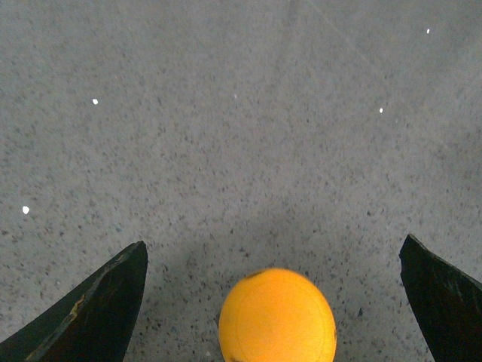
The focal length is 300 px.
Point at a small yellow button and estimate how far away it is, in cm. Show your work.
Pixel: (277, 314)
Opposite edges: (220, 314), (333, 314)
Apparent span = 333 - 220 = 113 px
True span ~ 3.6 cm
Depth = focal length * true span / apparent span = 300 * 3.6 / 113 = 9.6 cm
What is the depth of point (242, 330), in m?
0.09
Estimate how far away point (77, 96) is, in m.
0.24
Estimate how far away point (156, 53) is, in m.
0.29
